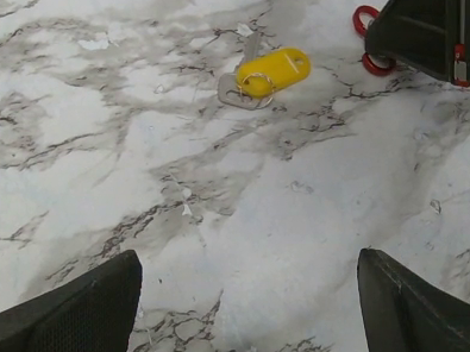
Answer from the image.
Input: Does the yellow tag at (269, 74) fit in 1.7in of space side to side?
Output: Yes
